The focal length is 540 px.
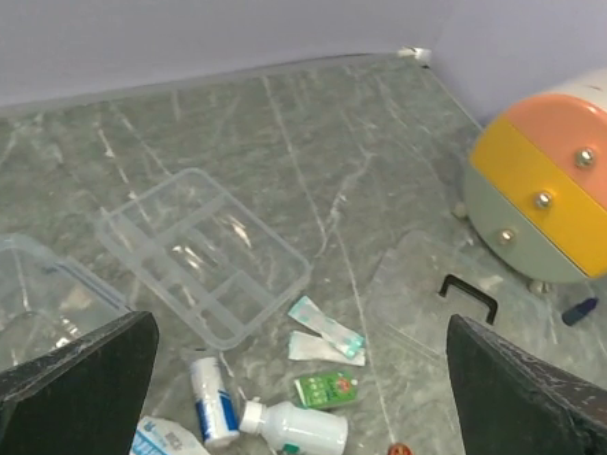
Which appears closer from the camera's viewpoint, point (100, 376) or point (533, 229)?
point (100, 376)

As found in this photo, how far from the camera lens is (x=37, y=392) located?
94 mm

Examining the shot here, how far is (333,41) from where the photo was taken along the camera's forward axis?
3.022ft

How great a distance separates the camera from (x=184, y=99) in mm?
774

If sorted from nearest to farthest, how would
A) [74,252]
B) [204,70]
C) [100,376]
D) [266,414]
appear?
[100,376]
[266,414]
[74,252]
[204,70]

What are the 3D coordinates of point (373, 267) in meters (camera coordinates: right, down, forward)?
(0.090, 0.052, 0.684)

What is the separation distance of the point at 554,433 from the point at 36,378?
93mm

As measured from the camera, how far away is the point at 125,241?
1.993 feet

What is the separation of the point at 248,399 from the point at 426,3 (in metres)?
0.756

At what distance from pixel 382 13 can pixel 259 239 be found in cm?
49.4

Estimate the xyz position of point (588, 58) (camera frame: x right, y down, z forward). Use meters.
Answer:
(0.433, -0.257, 0.812)

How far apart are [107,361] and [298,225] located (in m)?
0.572

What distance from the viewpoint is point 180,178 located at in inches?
26.92

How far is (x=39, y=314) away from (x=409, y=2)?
758mm

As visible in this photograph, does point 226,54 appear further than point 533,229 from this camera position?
Yes

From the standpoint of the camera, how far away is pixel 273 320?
600 millimetres

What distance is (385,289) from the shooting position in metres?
0.669

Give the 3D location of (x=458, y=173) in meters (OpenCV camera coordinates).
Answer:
(0.246, -0.085, 0.849)

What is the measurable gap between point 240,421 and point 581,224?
0.452 meters

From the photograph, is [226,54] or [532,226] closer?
[532,226]

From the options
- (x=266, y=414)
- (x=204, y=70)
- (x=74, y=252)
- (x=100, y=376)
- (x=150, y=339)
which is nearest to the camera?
(x=100, y=376)

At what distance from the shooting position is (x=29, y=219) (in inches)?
23.32

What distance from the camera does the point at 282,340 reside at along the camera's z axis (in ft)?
1.927
